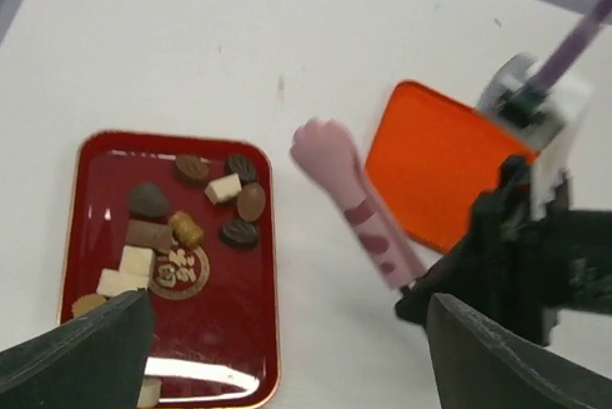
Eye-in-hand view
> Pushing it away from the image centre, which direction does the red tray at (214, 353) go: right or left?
Left.
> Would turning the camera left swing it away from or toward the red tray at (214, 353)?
Toward.
